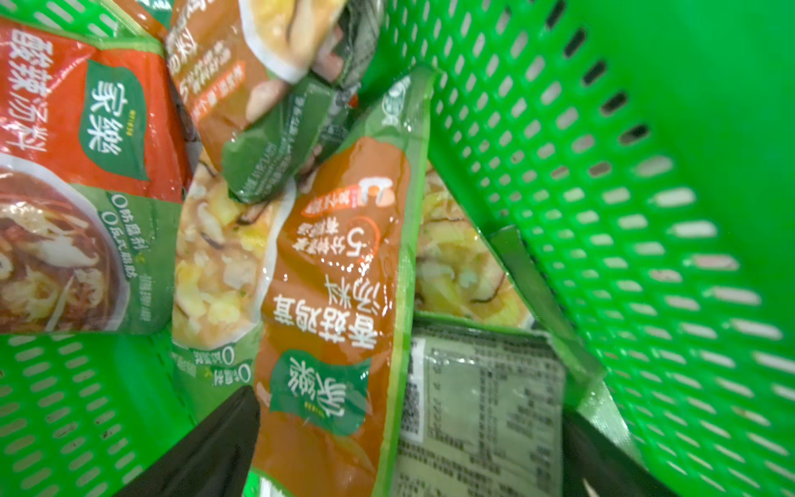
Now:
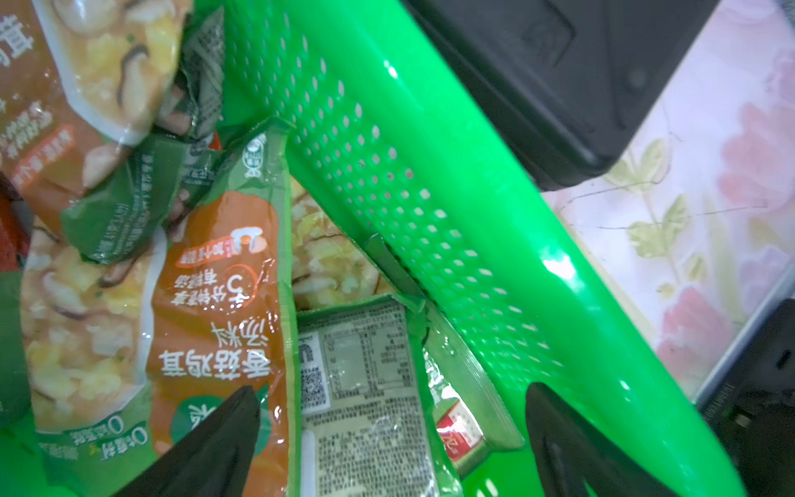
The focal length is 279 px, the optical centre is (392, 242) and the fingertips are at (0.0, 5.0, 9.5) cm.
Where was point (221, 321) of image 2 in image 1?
[335, 276]
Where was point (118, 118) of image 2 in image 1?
[284, 53]
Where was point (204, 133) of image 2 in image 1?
[351, 82]
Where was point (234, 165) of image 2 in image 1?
[372, 113]
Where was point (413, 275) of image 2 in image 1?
[551, 284]
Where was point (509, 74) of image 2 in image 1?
out of view
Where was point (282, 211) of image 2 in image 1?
[416, 163]
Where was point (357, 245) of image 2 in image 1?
[483, 236]
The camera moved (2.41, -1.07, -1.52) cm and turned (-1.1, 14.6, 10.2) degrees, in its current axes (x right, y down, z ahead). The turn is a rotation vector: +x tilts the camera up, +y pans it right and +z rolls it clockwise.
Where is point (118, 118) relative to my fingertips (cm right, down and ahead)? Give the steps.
In image 1: (284, 53)
Lens distortion: small
Without the rotation = (284, 53) rotated by (1.1, -14.6, -10.2) degrees = (148, 45)
Shift in y = 45 − 118 = -73 px
Pixels from centre = 45 − 242 = -197 px
Depth = (focal length × move down − pixels from centre × move ahead) ÷ shift = (279 × (-1.07) − (-197) × (-1.52)) ÷ (-73) = (-298.53 − 299.44) ÷ (-73) = -597.97 ÷ (-73) = 8.2 cm
Right of the camera ≈ -8.1 cm
Down from the camera ≈ -3.4 cm
From the fingertips = (right, down, depth) − fingertips = (-8.1, -3.4, 8.2) − (0.0, 5.0, 9.5) = (-8.1, -8.4, -1.3) cm
Is that point where the fingertips would close? no
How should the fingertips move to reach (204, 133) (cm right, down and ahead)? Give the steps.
In image 1: (351, 82)
Lens distortion: small
Without the rotation = (351, 82) rotated by (1.1, -14.6, -10.2) degrees = (241, 78)
Shift in y = 78 − 133 = -55 px
Pixels from centre = 78 − 242 = -164 px
Depth = (focal length × move down − pixels from centre × move ahead) ÷ shift = (279 × (-1.07) − (-164) × (-1.52)) ÷ (-55) = (-298.53 − 249.28) ÷ (-55) = -547.81 ÷ (-55) = 10.0 cm
Right of the camera ≈ -6.7 cm
Down from the camera ≈ -3.7 cm
From the fingertips = (right, down, depth) − fingertips = (-6.7, -3.7, 10.0) − (0.0, 5.0, 9.5) = (-6.7, -8.7, 0.5) cm
Is that point where the fingertips would close? no
